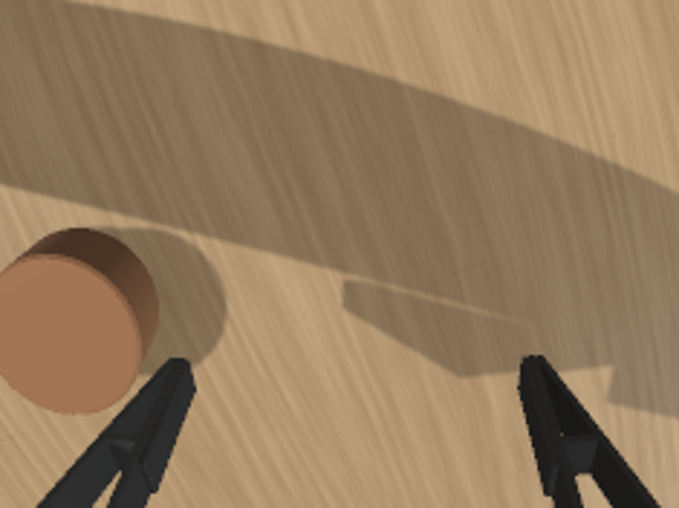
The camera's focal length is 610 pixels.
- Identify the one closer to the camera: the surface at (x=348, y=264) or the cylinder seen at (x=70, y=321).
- The cylinder seen at (x=70, y=321).
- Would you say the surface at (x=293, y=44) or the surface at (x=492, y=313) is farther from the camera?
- The surface at (x=492, y=313).
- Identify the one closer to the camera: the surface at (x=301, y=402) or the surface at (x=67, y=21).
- The surface at (x=67, y=21).
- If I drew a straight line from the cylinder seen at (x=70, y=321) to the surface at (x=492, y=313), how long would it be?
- 5.1 in.
